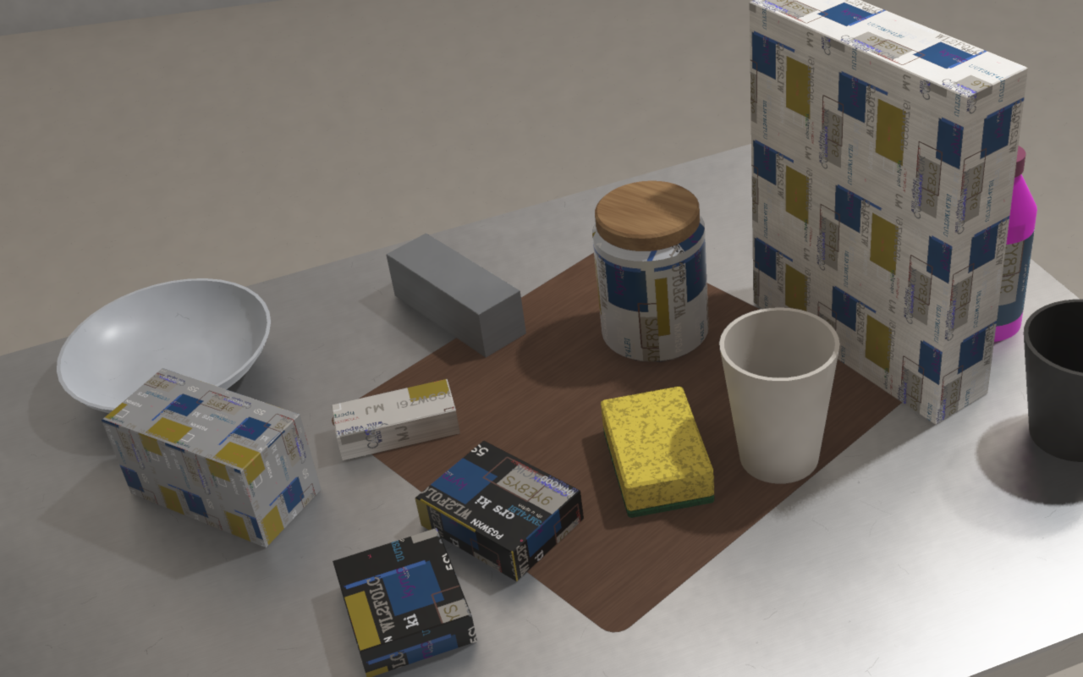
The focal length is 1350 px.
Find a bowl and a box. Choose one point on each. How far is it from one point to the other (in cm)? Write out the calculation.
Bowl: at (166, 337), depth ≈ 116.1 cm
Box: at (395, 419), depth ≈ 101.3 cm
Offset across the image ≈ 22.2 cm
Depth offset = 116.1 - 101.3 = 14.8 cm
Total distance = √(offset across the image² + depth offset²) = √(22.2² + 14.8²) = 26.7 cm
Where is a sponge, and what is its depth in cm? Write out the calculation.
Position in the image: (656, 452)
Edge pixels: (612, 459), (702, 443)
Span in the image = √((702 - 612)² + (459 - 443)²) = 91 px
Real span ≈ 6.4 cm
Depth = focal length · real span / span in the image = 1350 · 6.4 / 91 = 94.9 cm
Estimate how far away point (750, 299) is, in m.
1.124
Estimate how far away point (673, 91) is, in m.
3.029
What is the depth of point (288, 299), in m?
1.197
